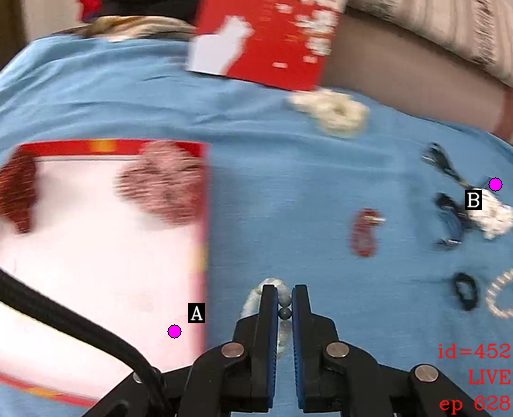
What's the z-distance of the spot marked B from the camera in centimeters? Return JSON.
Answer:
{"estimate_cm": 43.1}
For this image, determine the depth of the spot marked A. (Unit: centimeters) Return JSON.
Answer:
{"estimate_cm": 20.8}
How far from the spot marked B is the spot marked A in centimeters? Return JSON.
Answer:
{"estimate_cm": 61.6}
